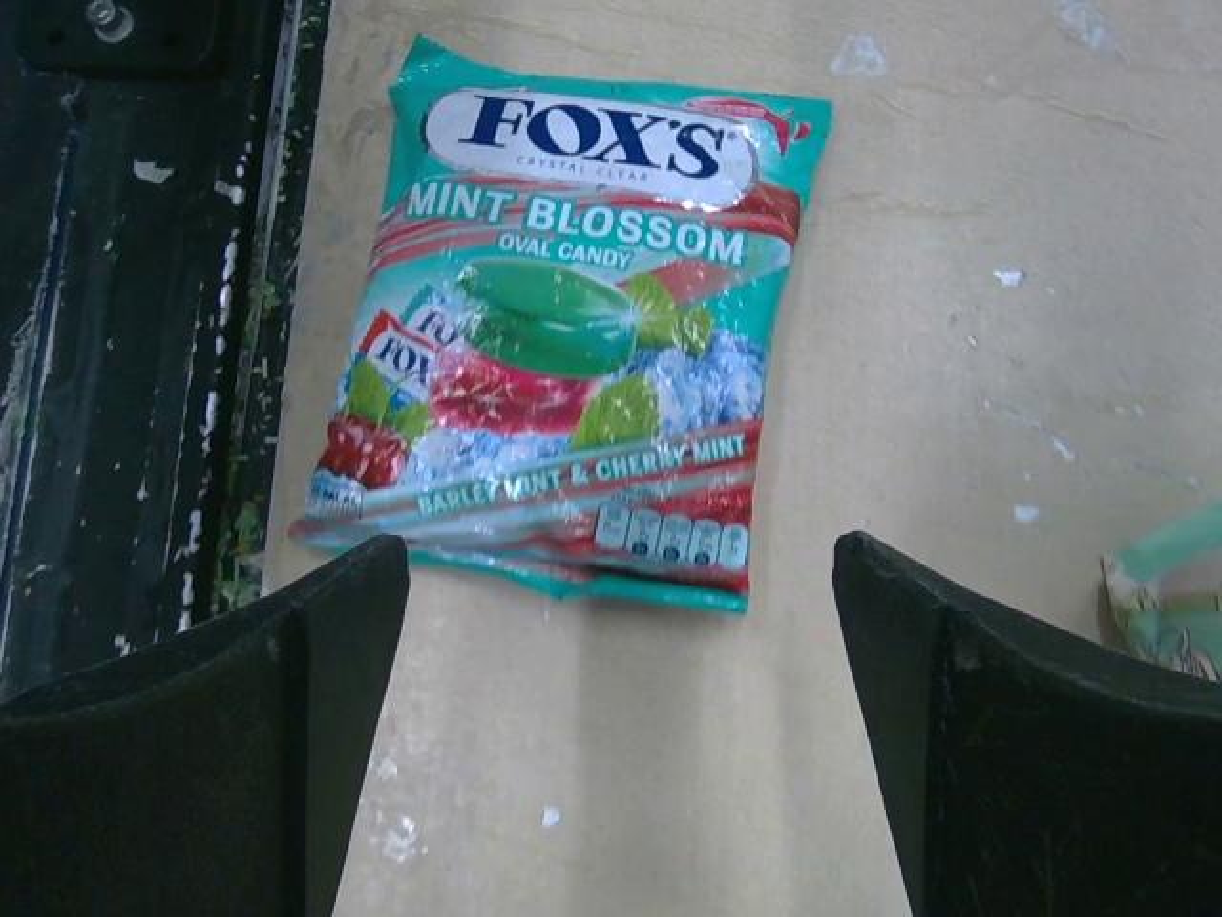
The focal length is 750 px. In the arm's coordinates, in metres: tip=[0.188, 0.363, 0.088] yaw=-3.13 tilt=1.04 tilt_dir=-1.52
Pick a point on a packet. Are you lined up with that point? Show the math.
Packet: pixel (548, 402)
Spot straight below the gripper: (634, 555)
Error right in the image ≈ -0.022 m
Error up in the image ≈ 0.040 m
Image right, in the arm's axes = (cos(yaw), sin(yaw)) = (cos(-3.13), sin(-3.13)) = (-1.000, -0.012)
Image up, in the arm's axes = (-sin(yaw), cos(yaw)) = (0.012, -1.000)
Move = error right × image right + error up × image up = -0.022 × (-1.000, -0.012) + 0.040 × (0.012, -1.000) = (0.022, -0.040) m
Goal = tip + move = (0.188, 0.363) + (0.022, -0.040) = (0.210, 0.323) m
Length of the move = √(0.022² + (-0.040)²) = 0.046 m
Lined up (within 0.02 m)? 0.046 ≥ 0.02, so no
